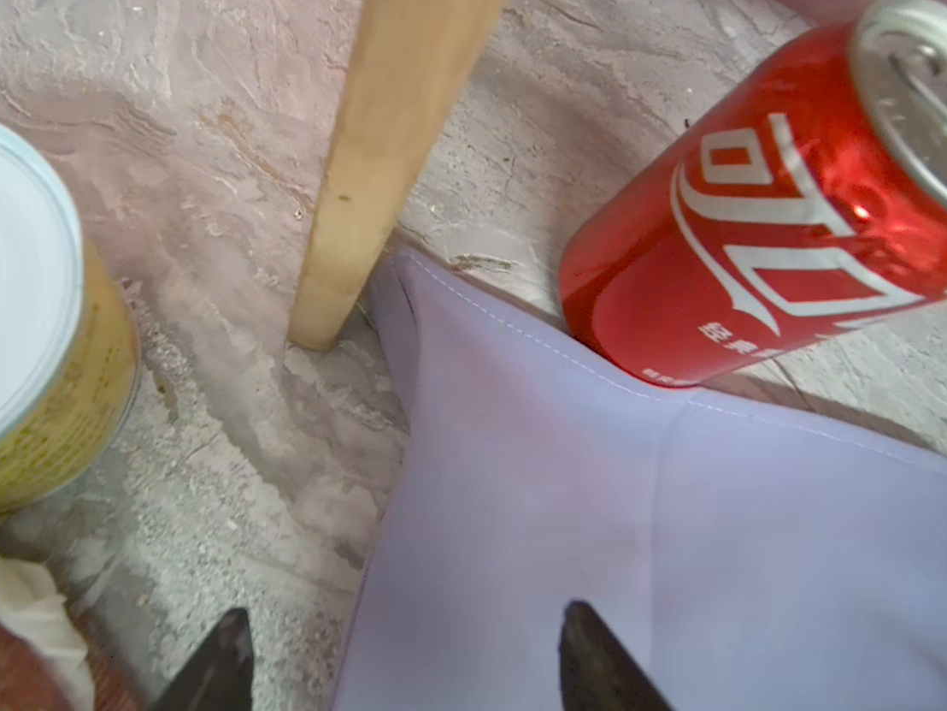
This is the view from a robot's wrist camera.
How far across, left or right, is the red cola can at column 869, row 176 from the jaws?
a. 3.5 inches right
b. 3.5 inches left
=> a
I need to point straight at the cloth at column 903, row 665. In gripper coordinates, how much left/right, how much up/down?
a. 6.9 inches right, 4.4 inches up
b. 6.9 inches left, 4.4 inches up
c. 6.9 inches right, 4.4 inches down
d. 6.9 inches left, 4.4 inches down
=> c
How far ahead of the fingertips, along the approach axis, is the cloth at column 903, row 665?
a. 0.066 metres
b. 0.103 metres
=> a
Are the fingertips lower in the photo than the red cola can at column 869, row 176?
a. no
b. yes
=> b
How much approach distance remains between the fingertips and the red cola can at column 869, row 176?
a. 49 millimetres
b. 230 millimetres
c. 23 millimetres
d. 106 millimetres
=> a
